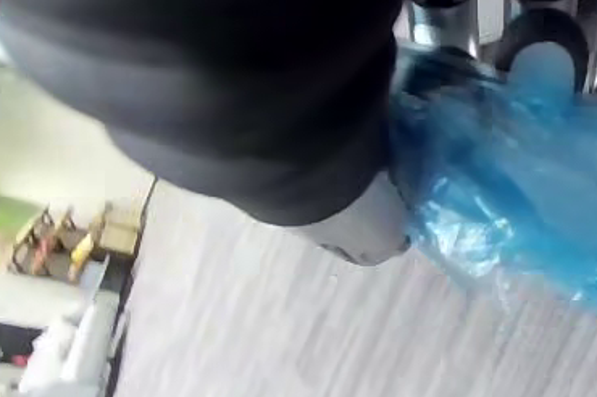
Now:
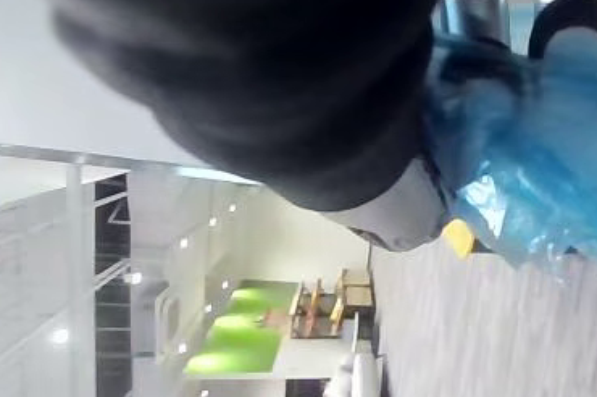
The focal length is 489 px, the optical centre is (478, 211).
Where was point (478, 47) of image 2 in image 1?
moved
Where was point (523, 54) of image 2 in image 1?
moved
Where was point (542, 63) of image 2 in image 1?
moved
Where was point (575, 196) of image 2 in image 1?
moved
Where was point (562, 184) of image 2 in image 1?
moved
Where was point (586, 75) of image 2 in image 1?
moved
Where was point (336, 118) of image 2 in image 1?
on the gripper
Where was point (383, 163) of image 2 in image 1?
on the gripper
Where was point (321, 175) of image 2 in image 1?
on the gripper
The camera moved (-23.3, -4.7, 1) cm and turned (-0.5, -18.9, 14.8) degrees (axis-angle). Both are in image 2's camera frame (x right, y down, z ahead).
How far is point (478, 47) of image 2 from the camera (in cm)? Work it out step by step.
In image 1: it moved, so can't triangulate
Depth ≈ 8.7 cm
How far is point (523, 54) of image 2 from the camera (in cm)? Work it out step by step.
In image 1: it moved, so can't triangulate
Depth ≈ 9.1 cm
